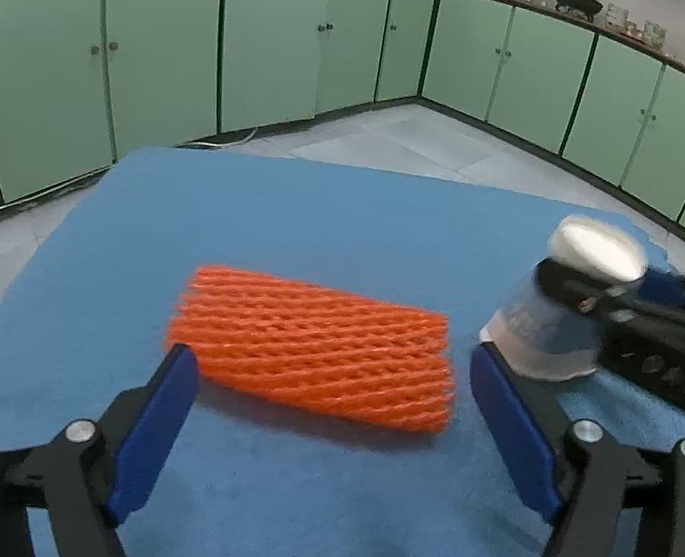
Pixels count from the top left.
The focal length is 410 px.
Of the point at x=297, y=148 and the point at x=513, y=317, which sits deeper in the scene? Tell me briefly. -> The point at x=297, y=148 is further.
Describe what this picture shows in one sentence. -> A gripper with dark blue pads reaches toward an orange mesh-textured item on a blue surface, with a whitish cup-like object held by another dark gripper on the right and pale green cabinets behind.
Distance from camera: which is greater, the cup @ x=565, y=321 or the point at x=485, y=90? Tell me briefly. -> The point at x=485, y=90 is farther.
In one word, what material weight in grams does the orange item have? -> Unknown
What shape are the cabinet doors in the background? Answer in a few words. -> Flat and rectangular
